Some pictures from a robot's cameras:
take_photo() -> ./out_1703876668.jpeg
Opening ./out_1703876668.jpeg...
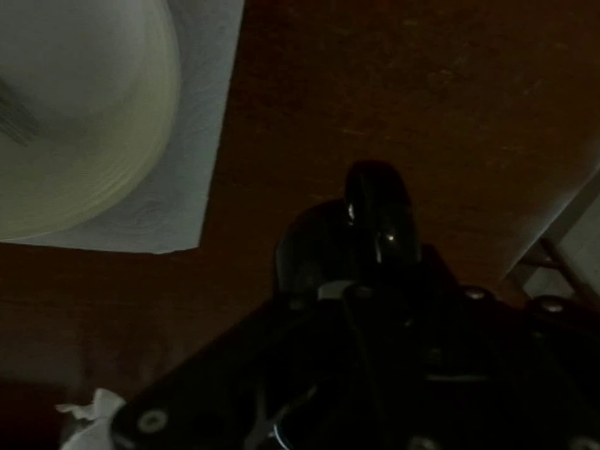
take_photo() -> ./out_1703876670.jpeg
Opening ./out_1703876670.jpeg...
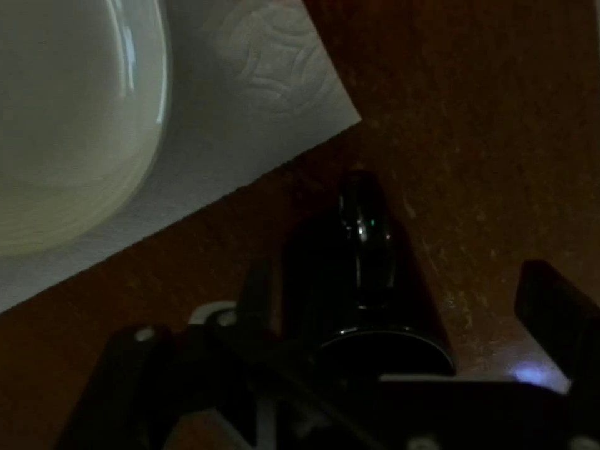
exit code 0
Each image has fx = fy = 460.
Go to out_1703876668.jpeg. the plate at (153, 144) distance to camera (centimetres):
25.3
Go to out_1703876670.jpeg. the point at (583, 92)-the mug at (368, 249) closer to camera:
mug at (368, 249)
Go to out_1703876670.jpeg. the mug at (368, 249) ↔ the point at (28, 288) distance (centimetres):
22.1
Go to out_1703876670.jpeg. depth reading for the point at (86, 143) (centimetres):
22.8
